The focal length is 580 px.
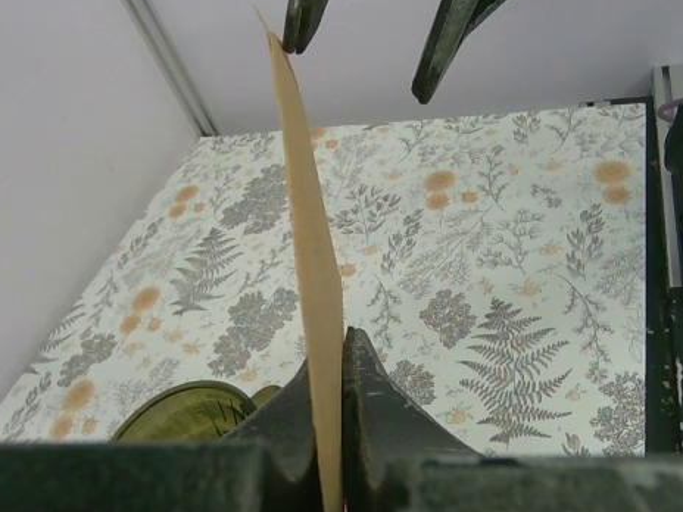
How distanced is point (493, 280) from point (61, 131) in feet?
2.004

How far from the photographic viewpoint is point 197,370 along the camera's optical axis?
0.643m

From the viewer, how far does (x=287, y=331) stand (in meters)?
0.640

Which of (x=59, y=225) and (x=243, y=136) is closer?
(x=59, y=225)

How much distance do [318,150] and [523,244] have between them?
376mm

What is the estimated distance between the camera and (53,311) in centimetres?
78.5

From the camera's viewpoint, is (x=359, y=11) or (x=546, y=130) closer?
(x=546, y=130)

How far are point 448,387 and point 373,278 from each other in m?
0.171

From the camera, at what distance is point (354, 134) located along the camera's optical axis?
2.886 feet

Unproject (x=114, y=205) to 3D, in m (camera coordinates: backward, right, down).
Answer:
(-0.880, -0.345, -0.077)

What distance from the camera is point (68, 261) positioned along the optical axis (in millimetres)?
808

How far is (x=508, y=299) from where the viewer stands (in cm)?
57.8

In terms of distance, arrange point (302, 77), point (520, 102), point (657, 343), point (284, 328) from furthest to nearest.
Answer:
point (302, 77)
point (520, 102)
point (284, 328)
point (657, 343)

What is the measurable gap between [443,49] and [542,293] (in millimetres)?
474

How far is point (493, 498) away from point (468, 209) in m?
0.675

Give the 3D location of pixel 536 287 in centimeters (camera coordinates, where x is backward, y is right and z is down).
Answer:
(-57.8, 19.7, 3.2)

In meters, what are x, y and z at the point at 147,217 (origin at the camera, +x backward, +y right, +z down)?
(-0.900, -0.300, -0.060)

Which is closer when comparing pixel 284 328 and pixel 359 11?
pixel 284 328

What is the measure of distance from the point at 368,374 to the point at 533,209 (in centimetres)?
59.0

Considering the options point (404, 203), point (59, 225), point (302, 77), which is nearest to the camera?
point (404, 203)

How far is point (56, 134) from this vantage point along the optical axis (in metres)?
0.792

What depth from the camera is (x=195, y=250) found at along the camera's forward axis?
0.799m

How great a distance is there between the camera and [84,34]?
0.833m
